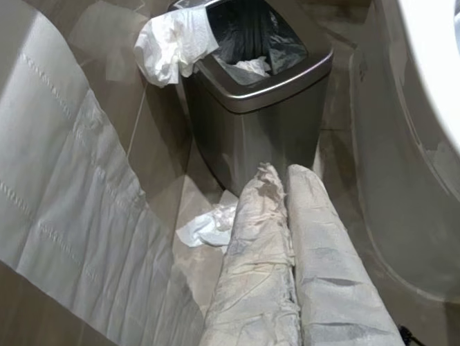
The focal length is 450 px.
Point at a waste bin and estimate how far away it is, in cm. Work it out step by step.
Pixel: (252, 112)
Edge pixels: (187, 102), (332, 53)
Size in pixels = sqrt((332 - 187)^2 + (102 - 53)^2) = 153 px
Real size: about 22.4 cm
Depth = focal length * real size / size in pixels = 450 * 22.4 / 153 = 65.9 cm
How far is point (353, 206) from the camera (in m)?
0.827
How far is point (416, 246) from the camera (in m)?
0.614
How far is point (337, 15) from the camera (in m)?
1.046
